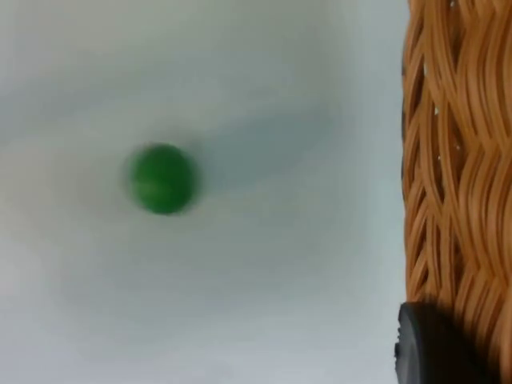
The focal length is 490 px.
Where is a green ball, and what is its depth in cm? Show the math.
Pixel: (164, 175)
Endpoints: (163, 144), (163, 214)
Size in pixels = 214 − 144 = 70 px
Actual size ≈ 4.6 cm
Distance = focal length × actual size / size in pixels = 490 × 4.6 / 70 = 32.2 cm
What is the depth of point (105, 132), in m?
0.317
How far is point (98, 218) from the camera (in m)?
0.315
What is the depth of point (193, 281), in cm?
33.6
